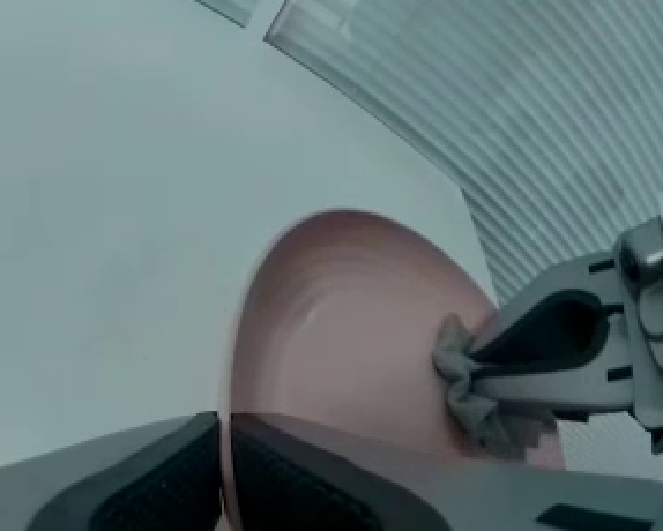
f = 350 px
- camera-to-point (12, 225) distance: 3.9 inches.
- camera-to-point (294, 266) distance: 6.4 inches.
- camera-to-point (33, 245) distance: 4.0 inches.
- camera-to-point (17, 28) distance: 6.0 inches.
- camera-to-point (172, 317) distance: 5.1 inches.
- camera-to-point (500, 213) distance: 23.6 inches.
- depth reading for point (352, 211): 7.6 inches.
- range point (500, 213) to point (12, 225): 25.6 inches.
